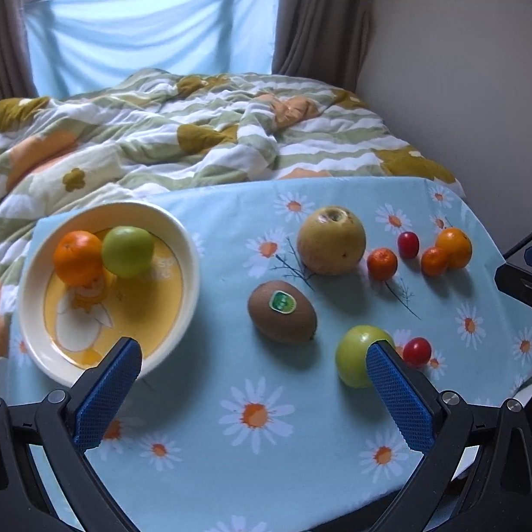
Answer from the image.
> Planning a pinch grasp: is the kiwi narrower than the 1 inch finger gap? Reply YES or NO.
NO
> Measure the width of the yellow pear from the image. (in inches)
approx. 2.7 inches
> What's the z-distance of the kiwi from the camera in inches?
approx. 8.4 inches
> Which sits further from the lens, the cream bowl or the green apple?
the cream bowl
